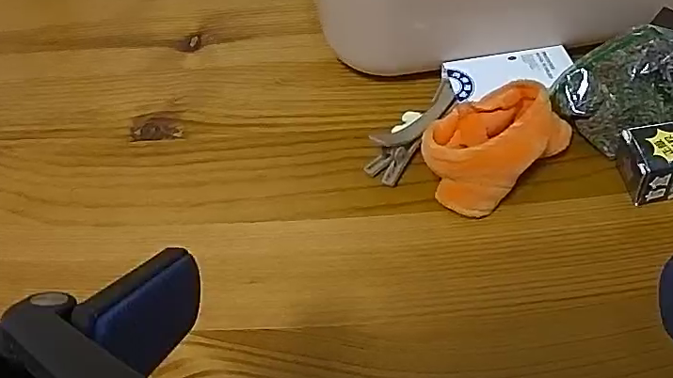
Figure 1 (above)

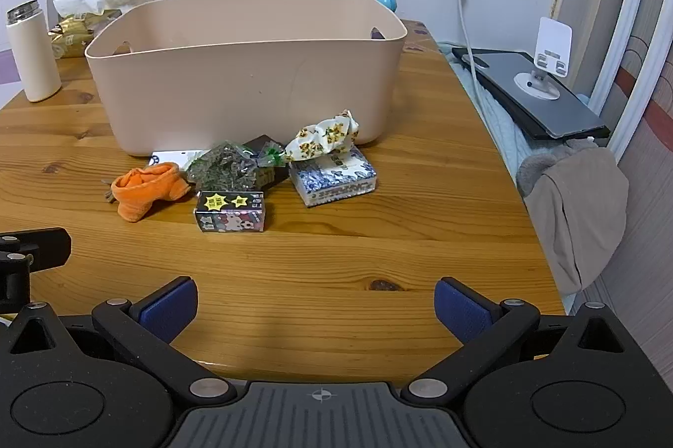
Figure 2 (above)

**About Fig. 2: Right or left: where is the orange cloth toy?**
left

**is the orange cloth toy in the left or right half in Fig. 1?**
right

